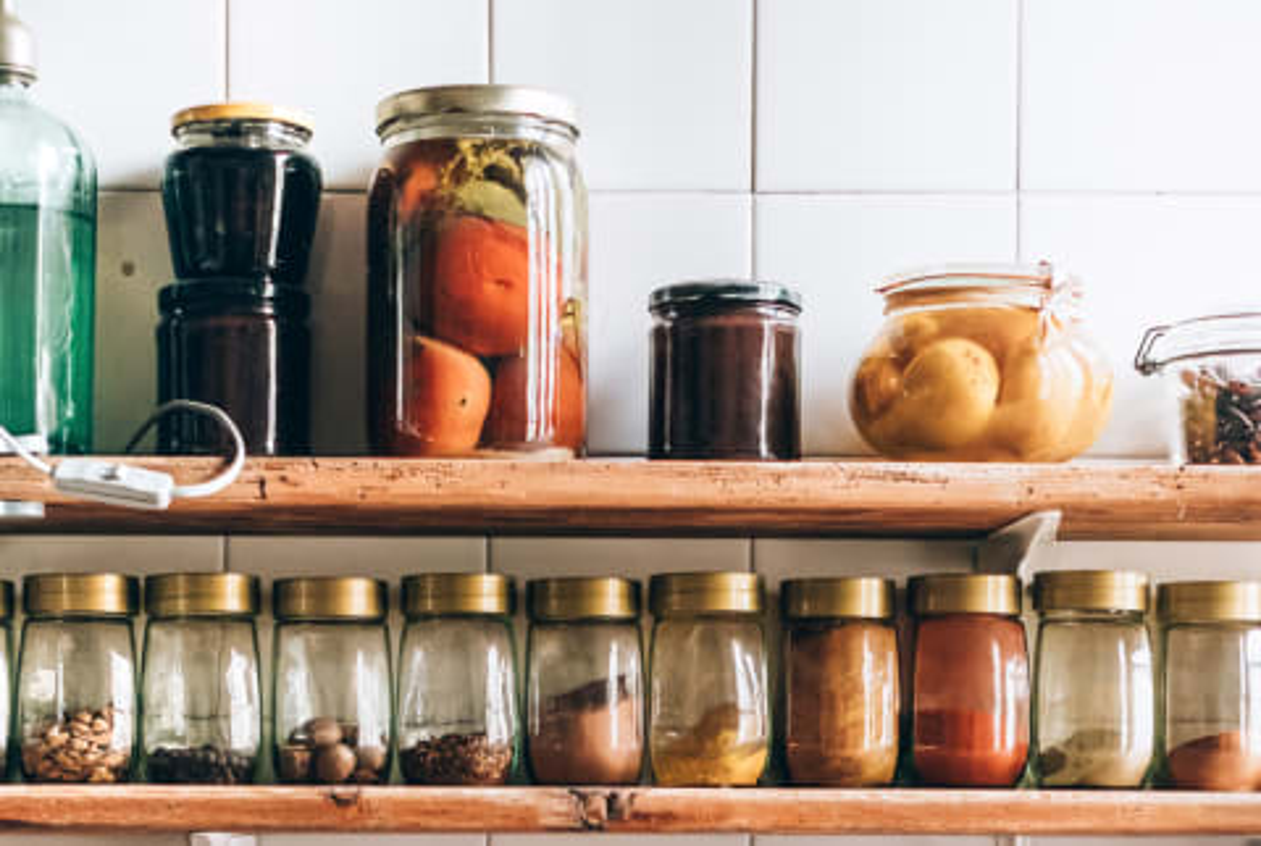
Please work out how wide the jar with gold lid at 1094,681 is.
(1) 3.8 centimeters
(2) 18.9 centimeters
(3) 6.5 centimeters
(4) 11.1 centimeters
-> (3) 6.5 centimeters
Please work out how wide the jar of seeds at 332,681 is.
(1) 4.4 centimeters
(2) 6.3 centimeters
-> (2) 6.3 centimeters
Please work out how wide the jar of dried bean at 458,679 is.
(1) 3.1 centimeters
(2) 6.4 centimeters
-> (2) 6.4 centimeters
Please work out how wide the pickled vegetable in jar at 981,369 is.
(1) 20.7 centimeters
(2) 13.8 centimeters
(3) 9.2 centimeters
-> (2) 13.8 centimeters
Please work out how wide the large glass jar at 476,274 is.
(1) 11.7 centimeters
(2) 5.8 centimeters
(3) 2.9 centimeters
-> (1) 11.7 centimeters
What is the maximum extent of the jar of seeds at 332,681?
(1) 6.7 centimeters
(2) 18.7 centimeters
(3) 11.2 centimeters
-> (3) 11.2 centimeters
